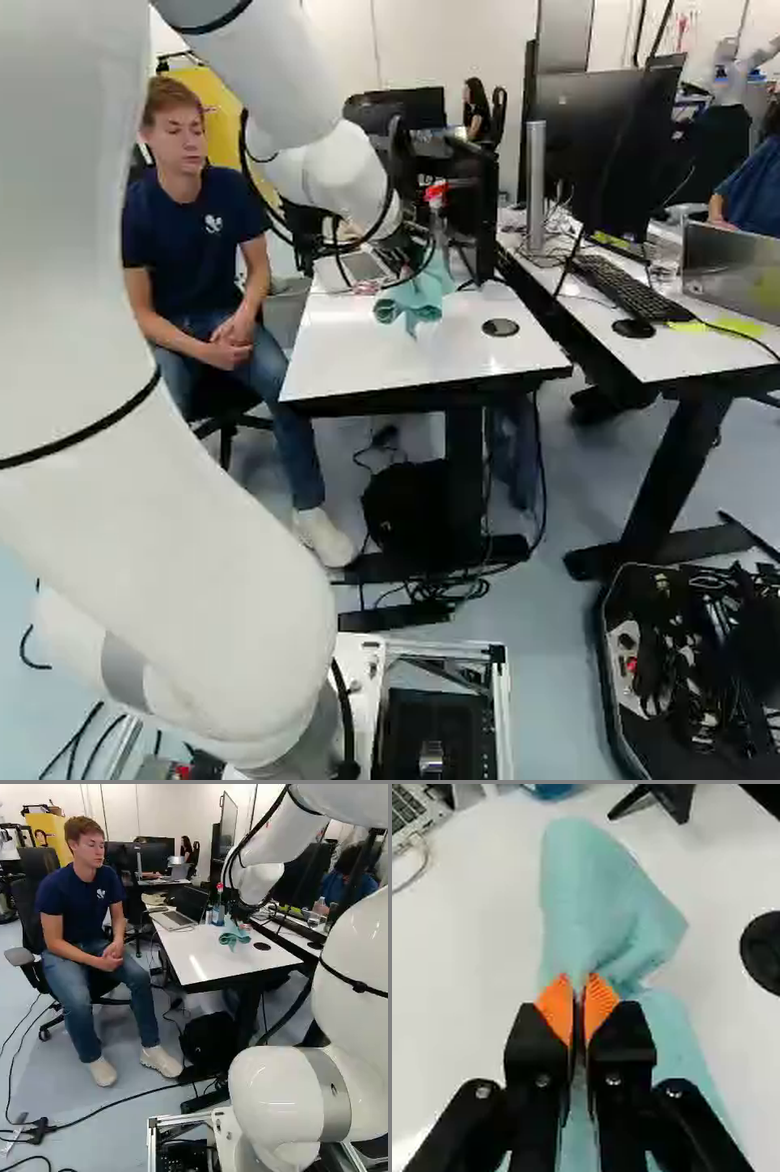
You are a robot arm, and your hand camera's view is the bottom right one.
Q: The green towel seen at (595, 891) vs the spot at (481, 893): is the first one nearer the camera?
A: Yes.
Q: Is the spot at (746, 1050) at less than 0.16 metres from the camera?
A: No.
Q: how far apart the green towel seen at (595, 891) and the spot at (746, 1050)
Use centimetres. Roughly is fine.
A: Approx. 23 centimetres.
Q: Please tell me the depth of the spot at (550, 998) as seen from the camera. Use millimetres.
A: Approx. 155 millimetres.
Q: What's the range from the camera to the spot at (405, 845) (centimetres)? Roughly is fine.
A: Approx. 47 centimetres.
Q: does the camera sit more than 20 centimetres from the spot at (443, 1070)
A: Yes.
